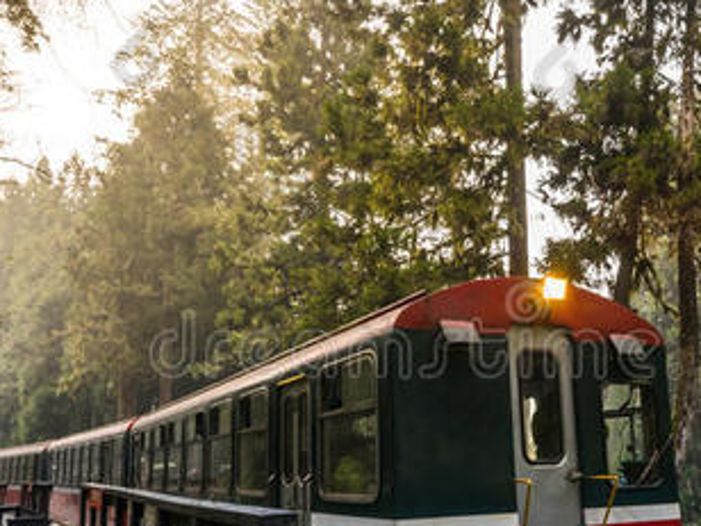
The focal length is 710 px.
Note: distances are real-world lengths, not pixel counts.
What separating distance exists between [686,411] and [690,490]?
2758 centimetres

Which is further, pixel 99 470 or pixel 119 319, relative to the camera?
pixel 119 319

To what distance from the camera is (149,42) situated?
1249 inches

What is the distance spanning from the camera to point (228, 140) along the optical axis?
30602 mm

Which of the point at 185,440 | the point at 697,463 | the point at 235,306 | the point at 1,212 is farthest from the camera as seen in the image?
the point at 1,212

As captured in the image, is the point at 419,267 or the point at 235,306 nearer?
the point at 419,267

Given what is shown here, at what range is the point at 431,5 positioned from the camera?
1339 cm

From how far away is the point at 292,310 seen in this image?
61.5 ft

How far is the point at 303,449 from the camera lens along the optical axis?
19.8 feet

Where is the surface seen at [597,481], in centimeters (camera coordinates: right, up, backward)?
(186, -165, -511)

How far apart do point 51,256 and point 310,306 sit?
124ft

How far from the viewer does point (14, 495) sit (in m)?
21.5

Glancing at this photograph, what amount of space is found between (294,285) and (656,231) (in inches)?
394

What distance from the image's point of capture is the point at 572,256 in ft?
38.2

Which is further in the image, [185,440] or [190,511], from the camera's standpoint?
[185,440]

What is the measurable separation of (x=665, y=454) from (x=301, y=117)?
16955 mm

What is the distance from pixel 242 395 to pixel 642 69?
897 cm

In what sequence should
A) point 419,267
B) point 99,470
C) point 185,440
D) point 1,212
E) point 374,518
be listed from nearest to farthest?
point 374,518, point 185,440, point 419,267, point 99,470, point 1,212

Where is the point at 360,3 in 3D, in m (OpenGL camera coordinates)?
(0.25, 4.91, -14.19)

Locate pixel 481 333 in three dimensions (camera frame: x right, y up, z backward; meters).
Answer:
(0.95, -0.51, -5.04)

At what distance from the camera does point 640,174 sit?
10687 millimetres

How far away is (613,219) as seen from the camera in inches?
457

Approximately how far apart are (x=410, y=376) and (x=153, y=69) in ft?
99.3
